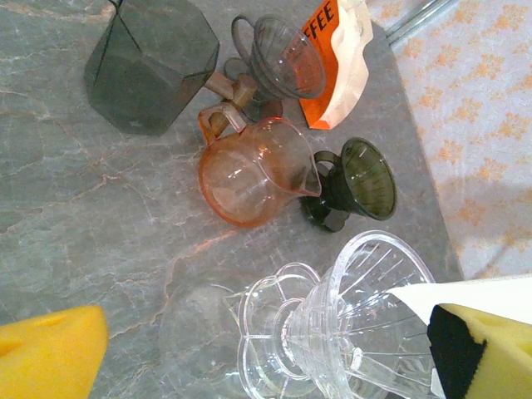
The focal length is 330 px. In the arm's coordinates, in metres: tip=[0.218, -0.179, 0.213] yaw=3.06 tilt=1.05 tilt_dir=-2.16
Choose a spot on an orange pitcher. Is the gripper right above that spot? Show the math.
Orange pitcher: pixel (249, 170)
Going straight down, the gripper lands at: (91, 335)
Offset right in the picture: about 0.138 m
Offset up in the picture: about 0.182 m
Picture right, in the arm's axes = (cos(yaw), sin(yaw)) = (cos(3.06), sin(3.06)) = (-0.997, 0.082)
Picture up, in the arm's axes = (-sin(yaw), cos(yaw)) = (-0.082, -0.997)
Move = offset right * picture right + offset up * picture up = 0.138 * (-0.997, 0.082) + 0.182 * (-0.082, -0.997) = (-0.153, -0.170) m
Target = tip + move = (0.218, -0.179) + (-0.153, -0.170) = (0.065, -0.349) m
Distance to move = sqrt((-0.153)^2 + (-0.170)^2) = 0.229 m
Lined up (within 0.02 m)? 0.229 >= 0.02, so no
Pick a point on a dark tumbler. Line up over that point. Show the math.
Dark tumbler: pixel (150, 66)
Going straight down, the gripper lands at: (91, 335)
Offset right in the picture: about -0.015 m (measured parallel to the ground, though from here the point appears right of the landing spot)
Offset up in the picture: about 0.180 m
Picture right, in the arm's axes = (cos(yaw), sin(yaw)) = (cos(3.06), sin(3.06)) = (-0.997, 0.082)
Picture up, in the arm's axes = (-sin(yaw), cos(yaw)) = (-0.082, -0.997)
Move = offset right * picture right + offset up * picture up = -0.015 * (-0.997, 0.082) + 0.180 * (-0.082, -0.997) = (0.000, -0.181) m
Target = tip + move = (0.218, -0.179) + (0.000, -0.181) = (0.218, -0.360) m
Distance to move = sqrt(0.000^2 + (-0.181)^2) = 0.181 m
Lined up to begin with (within 0.02 m)? 0.181 >= 0.02, so no
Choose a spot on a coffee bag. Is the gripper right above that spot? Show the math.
Coffee bag: pixel (337, 58)
Going straight down, the gripper lands at: (91, 335)
Offset right in the picture: about 0.202 m
Offset up in the picture: about 0.325 m
Picture right, in the arm's axes = (cos(yaw), sin(yaw)) = (cos(3.06), sin(3.06)) = (-0.997, 0.082)
Picture up, in the arm's axes = (-sin(yaw), cos(yaw)) = (-0.082, -0.997)
Move = offset right * picture right + offset up * picture up = 0.202 * (-0.997, 0.082) + 0.325 * (-0.082, -0.997) = (-0.228, -0.307) m
Target = tip + move = (0.218, -0.179) + (-0.228, -0.307) = (-0.010, -0.486) m
Distance to move = sqrt((-0.228)^2 + (-0.307)^2) = 0.382 m
Lined up (within 0.02 m)? 0.382 >= 0.02, so no
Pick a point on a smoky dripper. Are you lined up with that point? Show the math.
Smoky dripper: pixel (288, 60)
Going straight down, the gripper lands at: (91, 335)
Offset right in the picture: about 0.153 m
Offset up in the picture: about 0.320 m
Picture right, in the arm's axes = (cos(yaw), sin(yaw)) = (cos(3.06), sin(3.06)) = (-0.997, 0.082)
Picture up, in the arm's axes = (-sin(yaw), cos(yaw)) = (-0.082, -0.997)
Move = offset right * picture right + offset up * picture up = 0.153 * (-0.997, 0.082) + 0.320 * (-0.082, -0.997) = (-0.179, -0.306) m
Target = tip + move = (0.218, -0.179) + (-0.179, -0.306) = (0.039, -0.485) m
Distance to move = sqrt((-0.179)^2 + (-0.306)^2) = 0.355 m
Lined up (within 0.02 m)? 0.355 >= 0.02, so no
